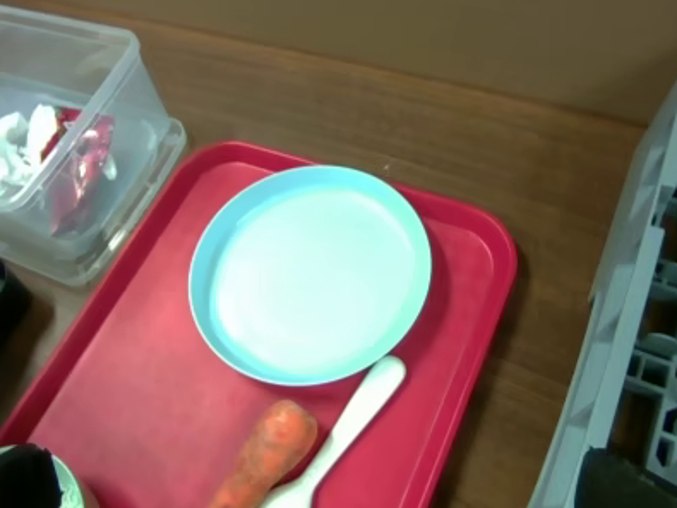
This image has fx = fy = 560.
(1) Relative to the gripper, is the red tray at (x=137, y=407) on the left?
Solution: Yep.
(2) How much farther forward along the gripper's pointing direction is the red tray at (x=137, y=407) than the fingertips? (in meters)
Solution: 0.260 meters.
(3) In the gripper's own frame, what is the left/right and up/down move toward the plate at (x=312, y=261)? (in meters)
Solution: 0.003 meters to the left and 0.104 meters down.
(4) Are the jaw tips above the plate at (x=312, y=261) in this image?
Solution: Nope.
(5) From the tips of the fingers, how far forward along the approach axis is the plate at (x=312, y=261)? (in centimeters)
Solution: 32.8 centimeters.
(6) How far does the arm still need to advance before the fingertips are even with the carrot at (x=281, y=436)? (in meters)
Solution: 0.198 meters.
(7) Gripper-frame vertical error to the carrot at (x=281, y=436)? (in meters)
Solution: 0.165 meters down.
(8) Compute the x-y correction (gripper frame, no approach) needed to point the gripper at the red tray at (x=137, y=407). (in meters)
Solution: 0.132 meters to the left and 0.193 meters down.
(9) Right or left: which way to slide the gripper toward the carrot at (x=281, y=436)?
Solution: Left.
